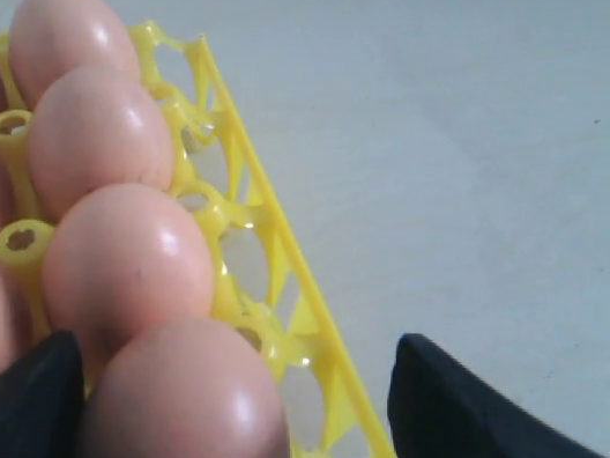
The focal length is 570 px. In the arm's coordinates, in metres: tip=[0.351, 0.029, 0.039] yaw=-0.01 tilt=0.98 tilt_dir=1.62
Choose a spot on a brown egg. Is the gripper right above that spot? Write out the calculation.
Brown egg: pixel (64, 28)
Going straight down, the gripper lands at: (236, 375)
Offset right in the image ≈ -0.051 m
Offset up in the image ≈ 0.103 m
Image right, in the arm's axes = (cos(yaw), sin(yaw)) = (cos(-0.01), sin(-0.01)) = (1.000, -0.010)
Image up, in the arm's axes = (-sin(yaw), cos(yaw)) = (0.010, 1.000)
Move = offset right × image right + offset up × image up = -0.051 × (1.000, -0.010) + 0.103 × (0.010, 1.000) = (-0.050, 0.104) m
New position = tip + move = (0.351, 0.029) + (-0.050, 0.104) = (0.301, 0.133) m
Distance to move = √((-0.050)² + 0.104²) = 0.115 m
Lined up (within 0.02 m)? 0.115 ≥ 0.02, so no
